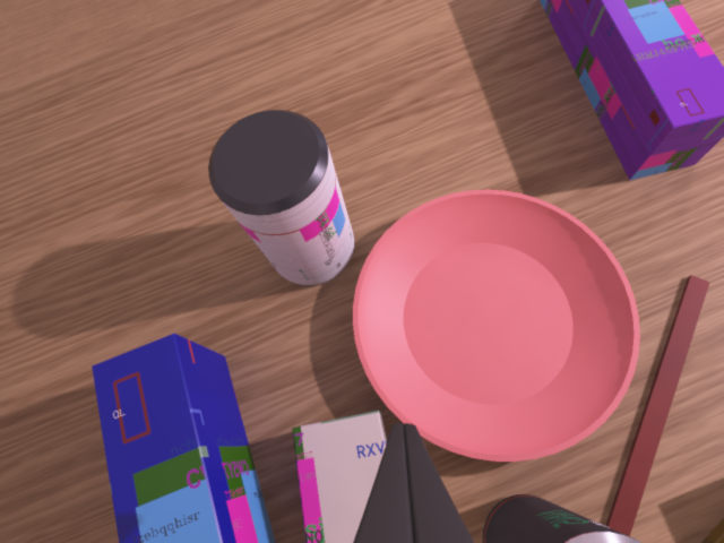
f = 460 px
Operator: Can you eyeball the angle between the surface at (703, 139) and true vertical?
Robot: 0°
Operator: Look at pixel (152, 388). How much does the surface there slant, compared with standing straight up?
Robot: 90°
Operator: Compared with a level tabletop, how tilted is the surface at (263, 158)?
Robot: 0°
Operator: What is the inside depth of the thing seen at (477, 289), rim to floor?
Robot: 1.9 cm
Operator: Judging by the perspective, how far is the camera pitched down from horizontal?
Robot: 69°
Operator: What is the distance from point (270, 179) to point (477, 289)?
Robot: 16.8 cm
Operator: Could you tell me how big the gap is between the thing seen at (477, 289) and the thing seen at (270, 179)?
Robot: 1.6 cm
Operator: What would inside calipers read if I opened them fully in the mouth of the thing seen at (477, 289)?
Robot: 17.5 cm
